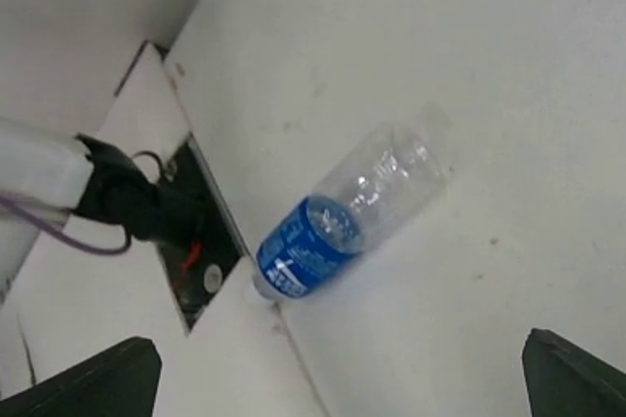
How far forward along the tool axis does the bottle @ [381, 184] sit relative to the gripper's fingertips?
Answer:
About 31.3 centimetres
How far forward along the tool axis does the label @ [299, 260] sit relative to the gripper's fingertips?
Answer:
About 25.0 centimetres
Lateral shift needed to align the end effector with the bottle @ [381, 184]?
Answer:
Right 2.4 centimetres
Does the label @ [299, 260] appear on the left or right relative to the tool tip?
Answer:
Left
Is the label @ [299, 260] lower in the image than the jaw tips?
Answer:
No
